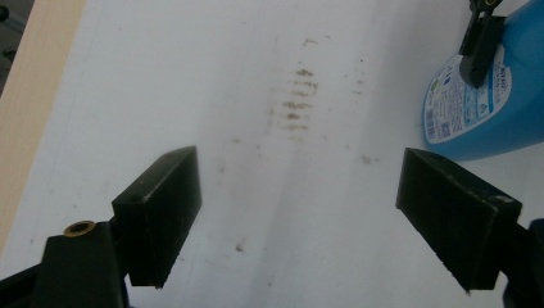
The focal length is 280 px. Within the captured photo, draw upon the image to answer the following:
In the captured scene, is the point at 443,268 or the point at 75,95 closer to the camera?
the point at 443,268

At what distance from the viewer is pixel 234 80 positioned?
28.4 cm

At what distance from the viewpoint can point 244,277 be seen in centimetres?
25.7

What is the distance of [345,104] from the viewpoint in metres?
0.27

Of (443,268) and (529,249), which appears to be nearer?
(529,249)

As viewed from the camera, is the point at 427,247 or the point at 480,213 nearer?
the point at 480,213

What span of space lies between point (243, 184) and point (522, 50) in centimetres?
21.7

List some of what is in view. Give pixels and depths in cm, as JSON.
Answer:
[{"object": "bottle", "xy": [507, 109], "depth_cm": 15.0}]

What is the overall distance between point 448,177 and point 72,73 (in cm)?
37.0

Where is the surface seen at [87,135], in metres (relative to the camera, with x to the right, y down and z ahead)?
(-0.198, -0.020, 0.297)

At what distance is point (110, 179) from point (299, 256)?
0.21 metres

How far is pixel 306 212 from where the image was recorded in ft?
0.85

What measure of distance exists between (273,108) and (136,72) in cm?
15.6

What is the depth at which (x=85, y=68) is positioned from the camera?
0.31 meters

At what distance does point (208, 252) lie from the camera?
0.866 ft

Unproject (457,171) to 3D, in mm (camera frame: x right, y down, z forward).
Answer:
(54, 5, 81)

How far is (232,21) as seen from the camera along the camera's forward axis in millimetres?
293

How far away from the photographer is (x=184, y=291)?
0.26 m
